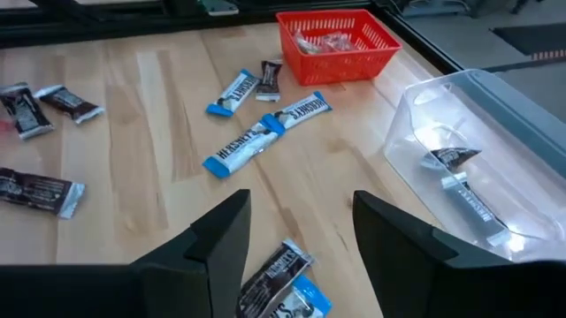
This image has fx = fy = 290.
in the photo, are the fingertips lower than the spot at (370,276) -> No.
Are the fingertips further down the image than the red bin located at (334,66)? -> Yes.
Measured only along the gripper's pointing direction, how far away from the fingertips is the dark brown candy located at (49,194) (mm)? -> 126 millimeters from the fingertips.
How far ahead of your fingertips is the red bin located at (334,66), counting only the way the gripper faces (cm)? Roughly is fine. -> About 31 centimeters along the axis.
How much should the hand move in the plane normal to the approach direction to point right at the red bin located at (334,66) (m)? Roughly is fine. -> To line the gripper up with the red bin located at (334,66) in its own frame, it should move 0.06 meters to the right and 0.03 meters up.
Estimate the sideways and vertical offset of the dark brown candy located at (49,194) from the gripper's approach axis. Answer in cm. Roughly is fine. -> Aligning the claw with the dark brown candy located at (49,194) in the gripper's frame takes 21 centimeters to the left and 6 centimeters down.
